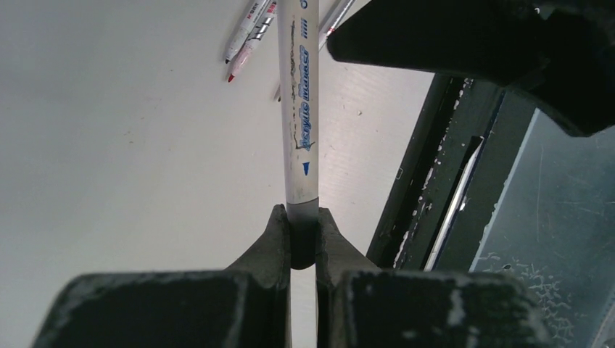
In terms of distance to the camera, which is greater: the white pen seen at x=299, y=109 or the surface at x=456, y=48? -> The surface at x=456, y=48 is deeper.
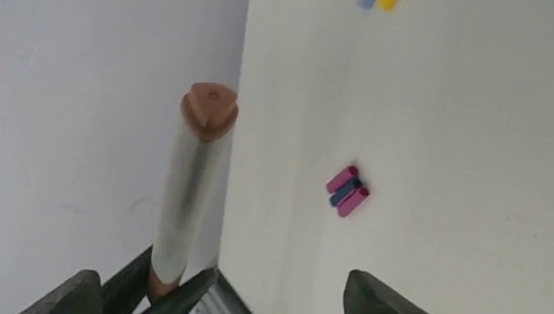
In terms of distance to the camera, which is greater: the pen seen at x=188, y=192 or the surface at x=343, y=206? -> The surface at x=343, y=206 is deeper.
